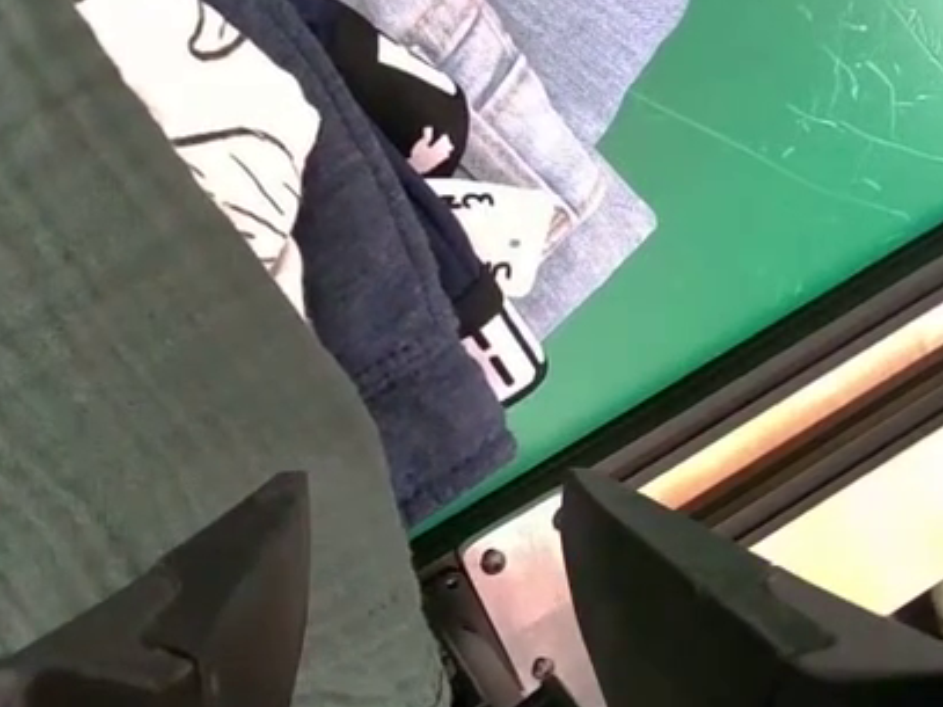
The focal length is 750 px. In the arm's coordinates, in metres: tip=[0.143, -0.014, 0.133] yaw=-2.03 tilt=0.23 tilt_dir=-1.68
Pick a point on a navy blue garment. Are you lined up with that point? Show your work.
Navy blue garment: pixel (392, 321)
Going straight down, the gripper lands at: (351, 397)
Gap right in the picture: about 0.010 m
Gap up in the picture: about 0.016 m
Picture right, in the arm's axes = (cos(yaw), sin(yaw)) = (cos(-2.03), sin(-2.03)) = (-0.443, -0.896)
Picture up, in the arm's axes = (-sin(yaw), cos(yaw)) = (0.896, -0.443)
Move = gap right * picture right + gap up * picture up = 0.010 * (-0.443, -0.896) + 0.016 * (0.896, -0.443) = (0.010, -0.016) m
New position = tip + move = (0.143, -0.014) + (0.010, -0.016) = (0.153, -0.030) m
Distance to move = sqrt(0.010^2 + (-0.016)^2) = 0.019 m
Lined up (within 0.02 m)? 0.019 < 0.02, so yes
